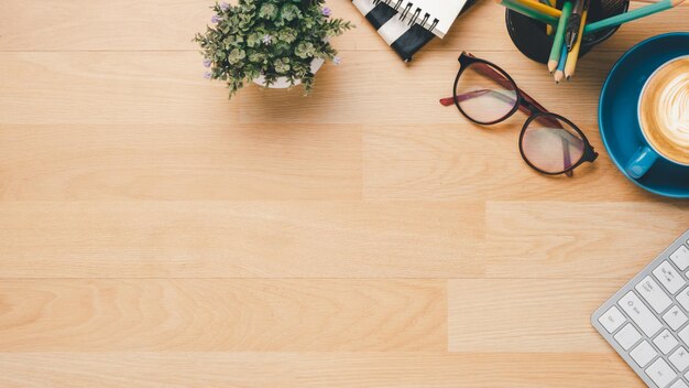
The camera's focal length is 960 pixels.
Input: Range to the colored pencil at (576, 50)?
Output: 735 mm
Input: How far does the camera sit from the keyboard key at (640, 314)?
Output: 793 mm
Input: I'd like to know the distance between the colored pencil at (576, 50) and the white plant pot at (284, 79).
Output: 229 mm
